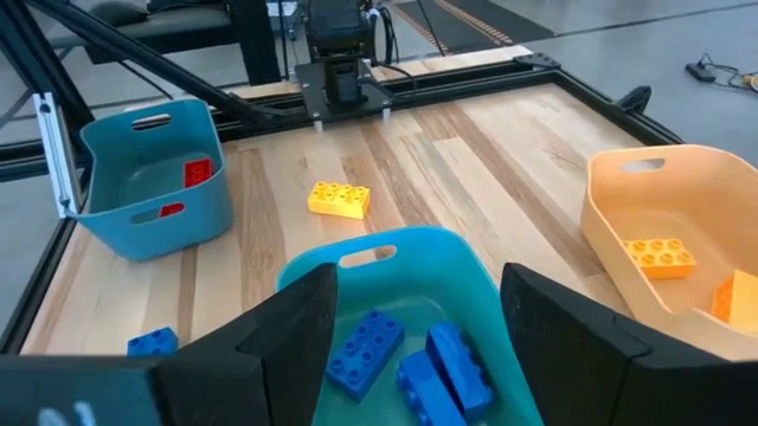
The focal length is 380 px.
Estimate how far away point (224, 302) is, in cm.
35.4
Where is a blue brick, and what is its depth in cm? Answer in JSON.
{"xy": [156, 343], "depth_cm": 30.3}
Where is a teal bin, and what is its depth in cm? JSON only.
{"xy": [151, 217], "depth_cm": 36.2}
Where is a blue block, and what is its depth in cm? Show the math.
Location: (359, 360)
Endpoints: (340, 387), (388, 317)
Span in pixels = sqrt((388 - 340)**2 + (387 - 317)**2) = 85 px
Real span ~ 6.4 cm
Distance = focal length * real span / span in pixels = 380 * 6.4 / 85 = 28.6 cm
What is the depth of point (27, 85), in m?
0.45
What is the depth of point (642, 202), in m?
0.41
